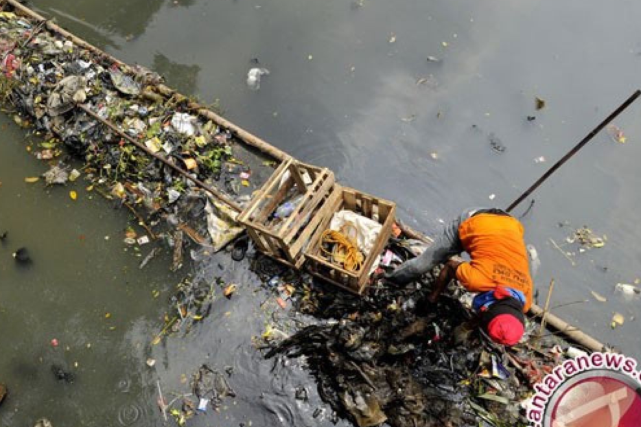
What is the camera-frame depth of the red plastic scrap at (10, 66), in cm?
657.8
